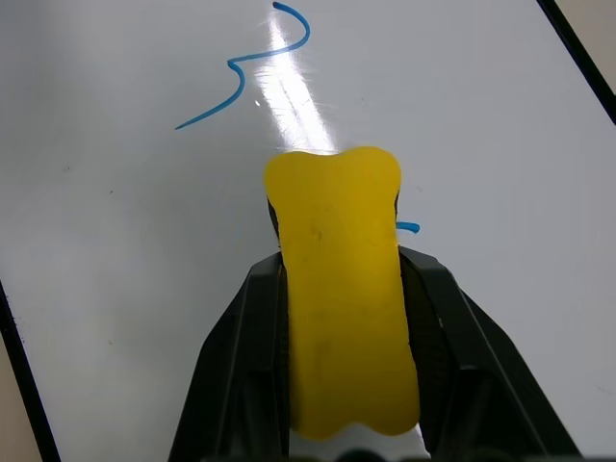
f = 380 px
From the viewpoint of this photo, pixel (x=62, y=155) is 0.128 metres away.
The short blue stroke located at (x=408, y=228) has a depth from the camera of 0.125 metres.
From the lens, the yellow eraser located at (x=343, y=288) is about 0.080 metres away.
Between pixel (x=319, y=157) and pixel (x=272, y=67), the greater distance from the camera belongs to pixel (x=272, y=67).
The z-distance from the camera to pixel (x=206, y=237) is 0.124 metres.
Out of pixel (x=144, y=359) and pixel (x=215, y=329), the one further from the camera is pixel (x=144, y=359).
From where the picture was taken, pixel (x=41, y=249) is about 0.124 metres away.
